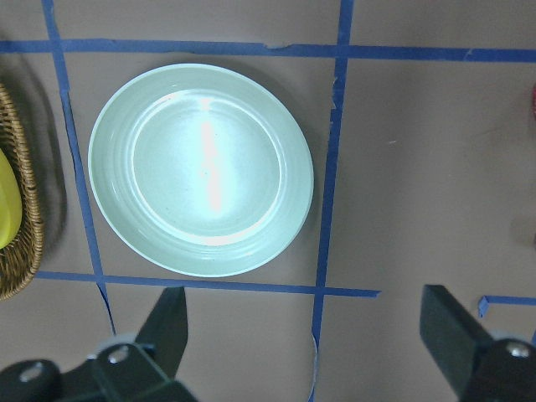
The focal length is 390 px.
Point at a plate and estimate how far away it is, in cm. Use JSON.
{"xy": [199, 162], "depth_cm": 35.5}
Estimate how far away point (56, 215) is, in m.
0.394
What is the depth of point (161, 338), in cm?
11.3
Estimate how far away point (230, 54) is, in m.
0.320
